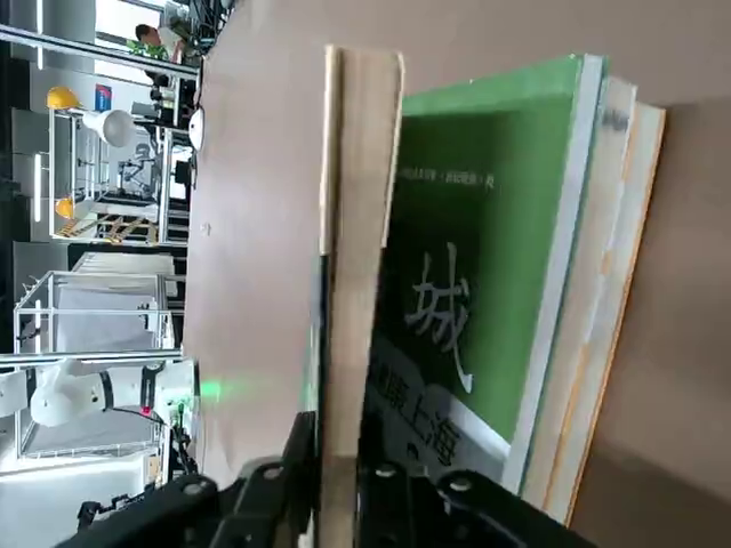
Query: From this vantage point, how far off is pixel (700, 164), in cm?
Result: 13.1 centimetres
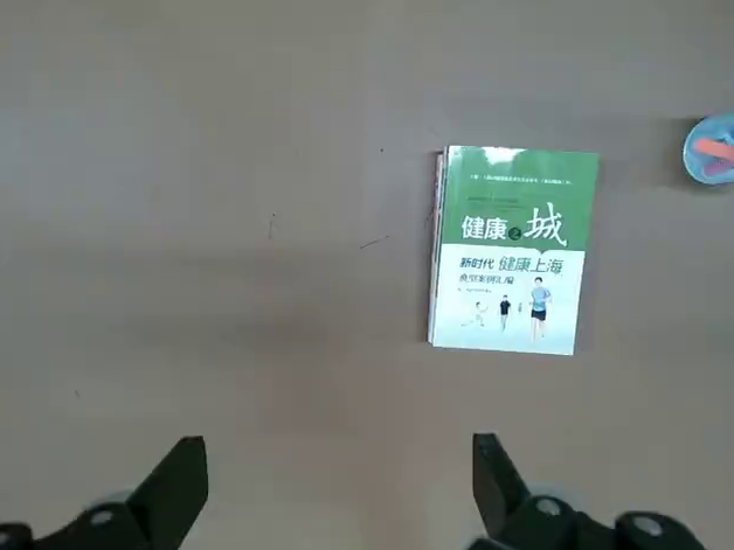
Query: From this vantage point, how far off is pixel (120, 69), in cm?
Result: 54.3 centimetres
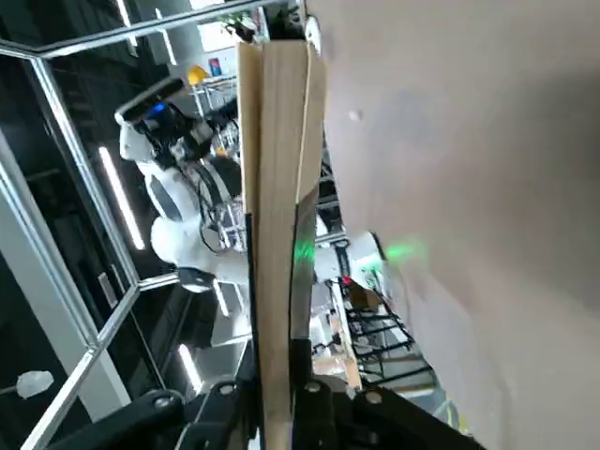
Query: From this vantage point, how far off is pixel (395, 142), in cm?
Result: 85.4 centimetres
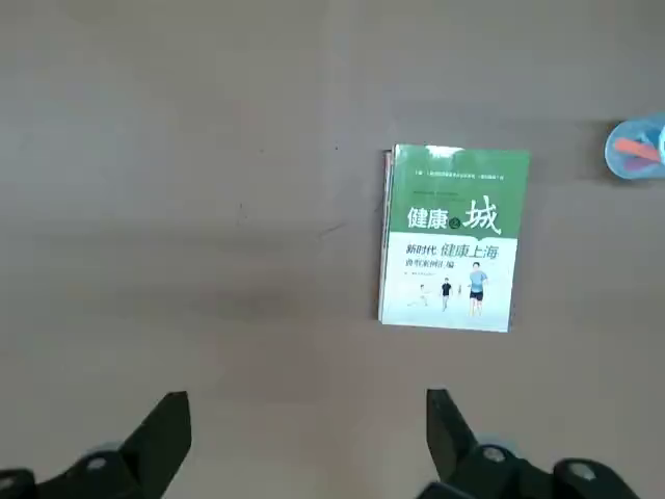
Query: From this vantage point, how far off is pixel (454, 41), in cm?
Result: 53.5 centimetres
